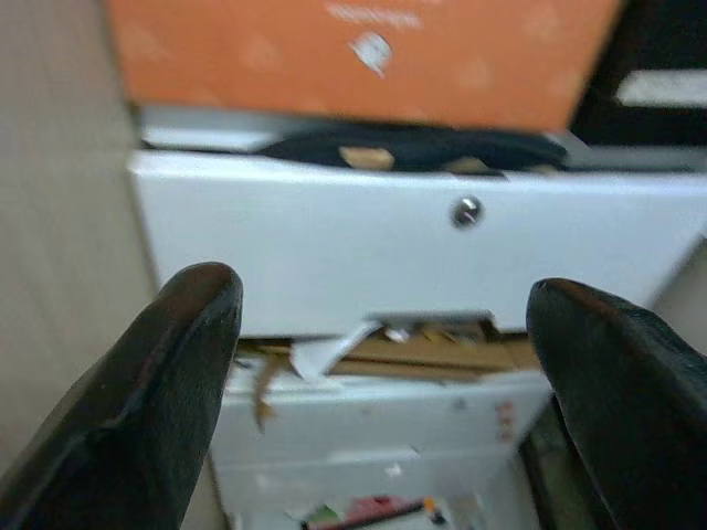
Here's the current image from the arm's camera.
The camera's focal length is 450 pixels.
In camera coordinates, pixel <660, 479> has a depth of 61 mm.
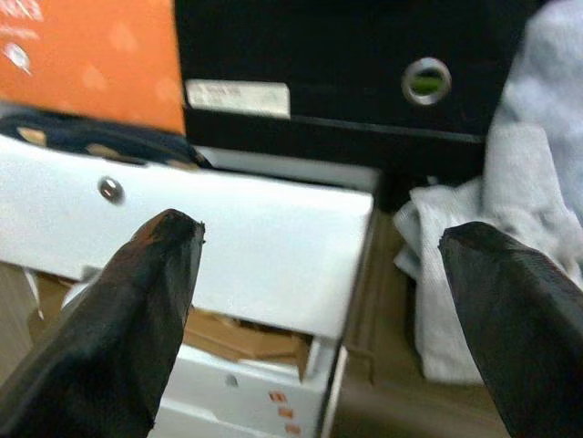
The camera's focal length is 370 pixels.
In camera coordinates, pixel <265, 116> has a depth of 243 mm.
